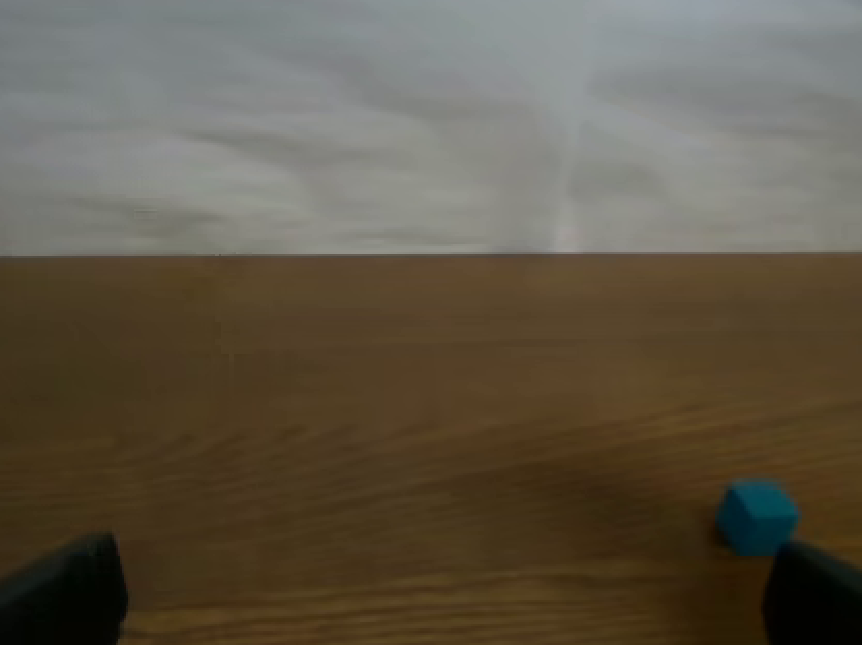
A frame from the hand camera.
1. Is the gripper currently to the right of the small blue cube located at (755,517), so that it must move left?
No
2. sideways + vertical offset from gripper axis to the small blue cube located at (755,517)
Right: 14.6 cm, down: 15.4 cm
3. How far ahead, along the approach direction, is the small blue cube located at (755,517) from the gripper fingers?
19.4 cm
